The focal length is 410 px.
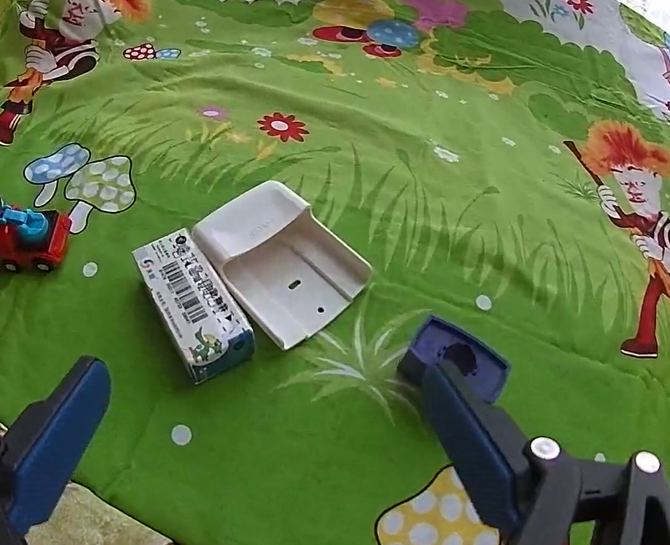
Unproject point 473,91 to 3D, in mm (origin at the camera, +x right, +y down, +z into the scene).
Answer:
(141, -171, 359)

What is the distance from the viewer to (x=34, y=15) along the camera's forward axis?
0.879ft

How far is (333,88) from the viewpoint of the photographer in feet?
1.092

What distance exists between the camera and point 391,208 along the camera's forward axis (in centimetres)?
25.9

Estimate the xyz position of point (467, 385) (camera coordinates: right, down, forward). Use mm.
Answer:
(35, 29, 101)

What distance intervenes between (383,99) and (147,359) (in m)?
0.275

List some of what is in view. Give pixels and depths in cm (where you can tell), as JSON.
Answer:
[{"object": "navy block", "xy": [458, 358]}, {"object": "toy car", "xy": [29, 241], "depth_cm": 18.9}, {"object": "small box", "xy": [194, 299], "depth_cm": 18.2}, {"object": "white holder", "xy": [284, 263], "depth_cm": 22.6}]

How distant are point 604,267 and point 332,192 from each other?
0.210 m

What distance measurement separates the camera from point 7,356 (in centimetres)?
17.0

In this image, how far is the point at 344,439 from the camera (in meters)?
0.181

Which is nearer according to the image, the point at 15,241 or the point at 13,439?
the point at 13,439

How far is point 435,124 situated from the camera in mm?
320

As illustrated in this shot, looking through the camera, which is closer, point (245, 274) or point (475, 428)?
point (475, 428)

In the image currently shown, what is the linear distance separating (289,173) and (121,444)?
195 millimetres

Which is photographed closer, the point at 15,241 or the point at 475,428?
the point at 475,428

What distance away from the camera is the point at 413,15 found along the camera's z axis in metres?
0.392

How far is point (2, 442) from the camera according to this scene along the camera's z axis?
5.9 cm

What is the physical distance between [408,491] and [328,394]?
0.203ft
